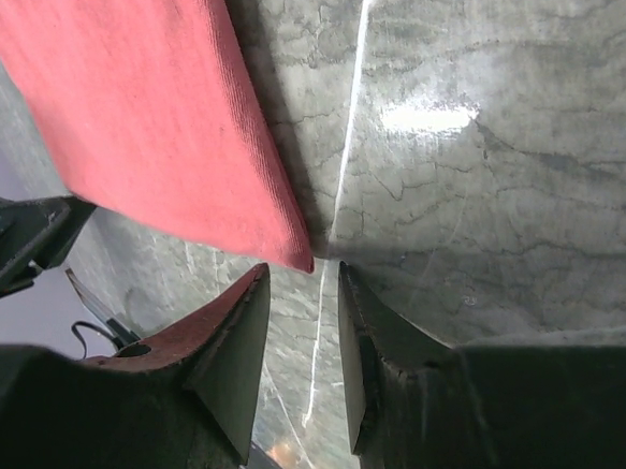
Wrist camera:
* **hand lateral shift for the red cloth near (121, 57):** left 3 in
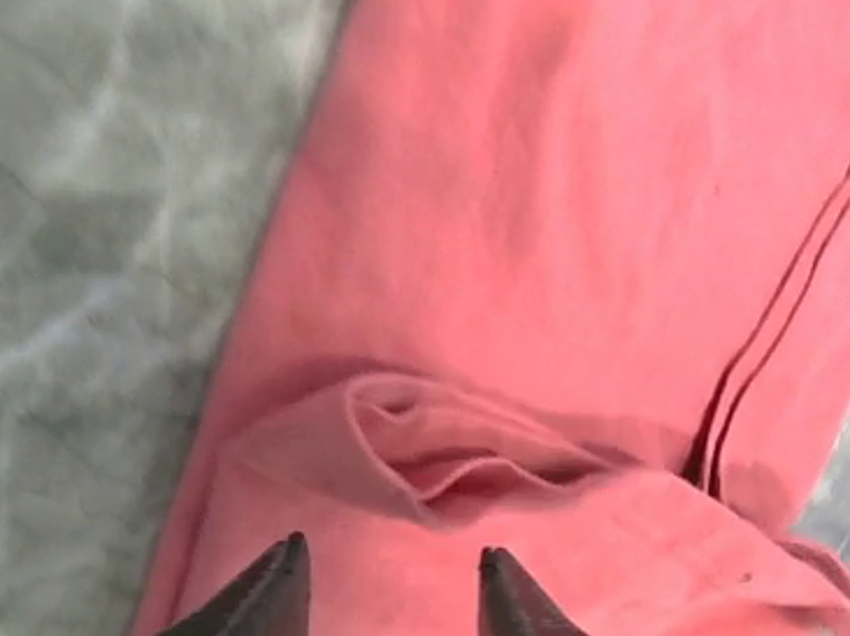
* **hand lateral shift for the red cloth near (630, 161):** right 2 in
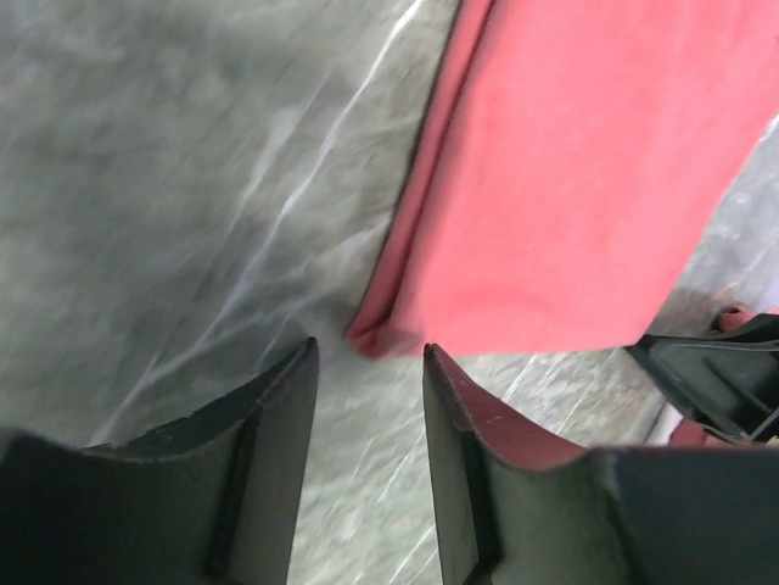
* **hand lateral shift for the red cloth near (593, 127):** right 3 in
